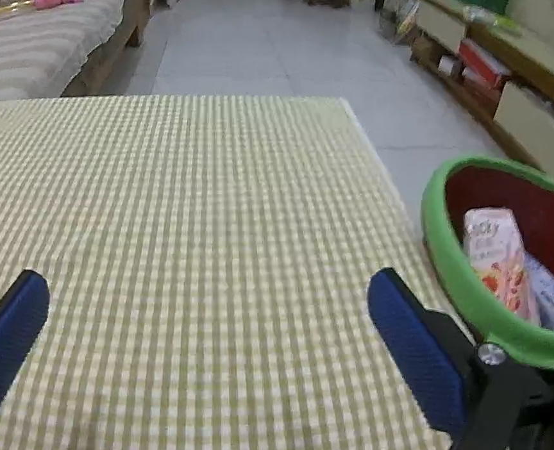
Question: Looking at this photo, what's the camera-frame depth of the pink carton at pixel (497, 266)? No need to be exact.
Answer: Approximately 333 millimeters

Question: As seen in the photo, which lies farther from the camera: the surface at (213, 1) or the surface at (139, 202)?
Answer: The surface at (213, 1)

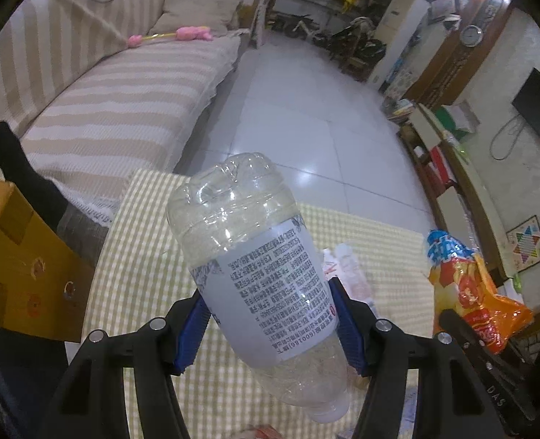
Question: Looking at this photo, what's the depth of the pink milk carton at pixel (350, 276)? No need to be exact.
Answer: Approximately 292 millimeters

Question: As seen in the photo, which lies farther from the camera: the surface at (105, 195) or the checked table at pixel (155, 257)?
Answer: The surface at (105, 195)

